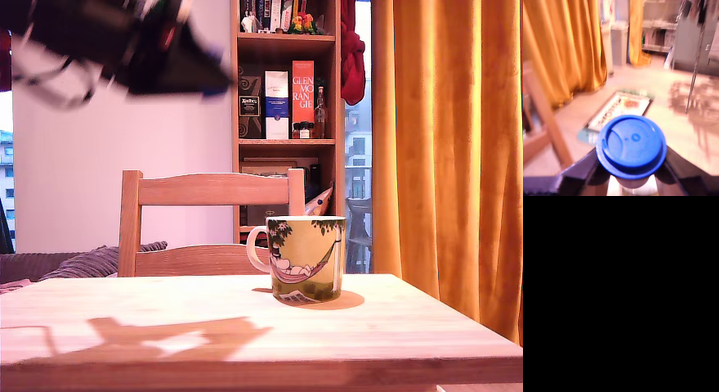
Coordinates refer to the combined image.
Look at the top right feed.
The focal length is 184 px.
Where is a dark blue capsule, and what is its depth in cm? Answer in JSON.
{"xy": [631, 149], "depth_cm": 9.3}
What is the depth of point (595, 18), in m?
1.693
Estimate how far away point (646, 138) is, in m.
0.098
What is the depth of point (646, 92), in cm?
197.3
